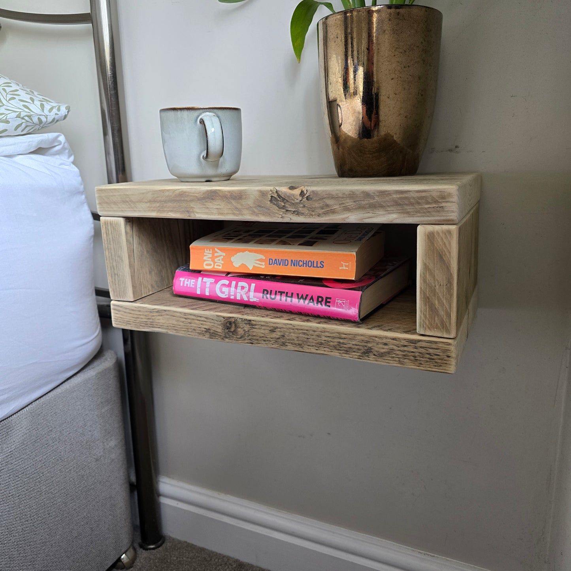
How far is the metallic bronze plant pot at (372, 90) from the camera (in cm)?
56.0
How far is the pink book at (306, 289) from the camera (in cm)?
57.9
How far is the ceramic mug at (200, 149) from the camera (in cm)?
61.8
